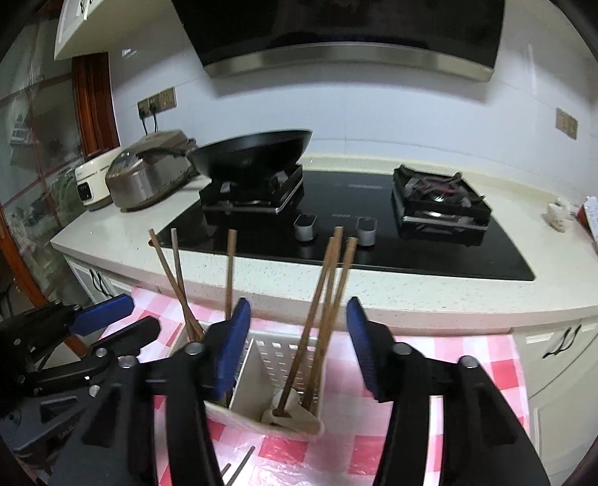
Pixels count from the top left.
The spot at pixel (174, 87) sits 719 mm from the camera.
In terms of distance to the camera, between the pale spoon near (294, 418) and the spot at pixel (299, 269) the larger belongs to the spot at pixel (299, 269).
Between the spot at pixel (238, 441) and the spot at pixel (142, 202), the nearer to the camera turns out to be the spot at pixel (238, 441).
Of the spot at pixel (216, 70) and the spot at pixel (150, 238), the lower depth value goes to the spot at pixel (150, 238).
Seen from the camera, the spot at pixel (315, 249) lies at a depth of 386 mm.
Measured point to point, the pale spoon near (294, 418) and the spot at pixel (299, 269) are 220 mm apart.
